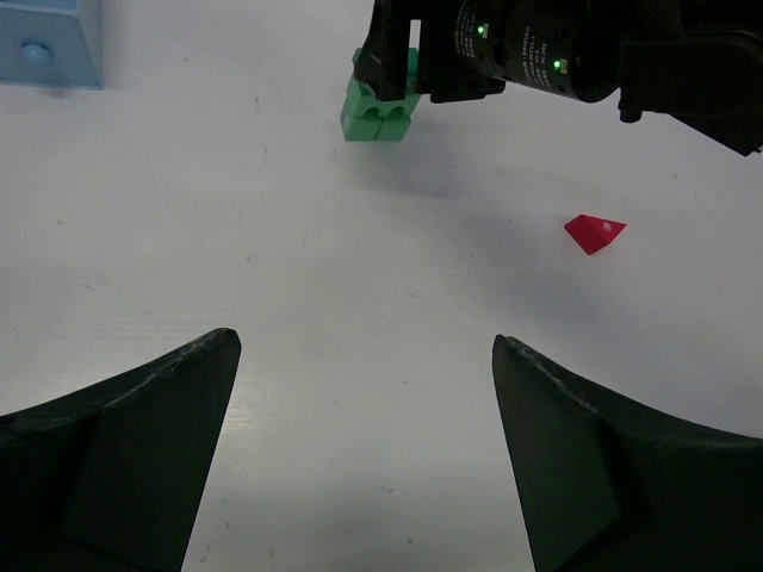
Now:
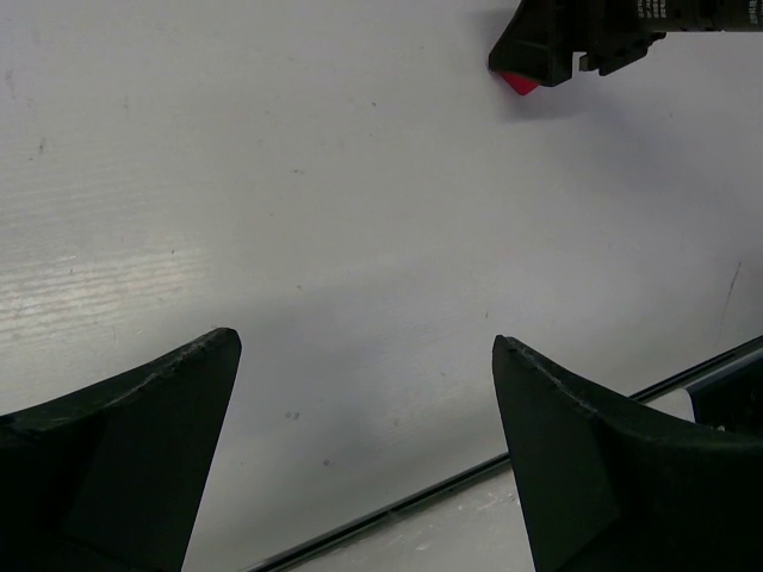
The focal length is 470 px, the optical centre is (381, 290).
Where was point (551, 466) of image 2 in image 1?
on the gripper
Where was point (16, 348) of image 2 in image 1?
hidden
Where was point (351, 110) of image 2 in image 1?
[454, 257]
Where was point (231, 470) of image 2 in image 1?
[331, 527]
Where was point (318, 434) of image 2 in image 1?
[406, 512]
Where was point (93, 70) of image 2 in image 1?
[289, 216]
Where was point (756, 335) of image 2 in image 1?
out of view
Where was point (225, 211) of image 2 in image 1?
[358, 317]
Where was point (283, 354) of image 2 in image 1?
[385, 434]
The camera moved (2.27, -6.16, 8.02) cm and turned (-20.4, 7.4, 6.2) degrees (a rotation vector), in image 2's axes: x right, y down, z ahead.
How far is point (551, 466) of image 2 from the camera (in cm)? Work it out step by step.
Same point in image 1: it moves with the camera, so can't triangulate
Estimated depth: about 9.7 cm
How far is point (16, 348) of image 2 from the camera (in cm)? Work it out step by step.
Same point in image 1: hidden, so can't triangulate
Estimated depth: about 24.9 cm
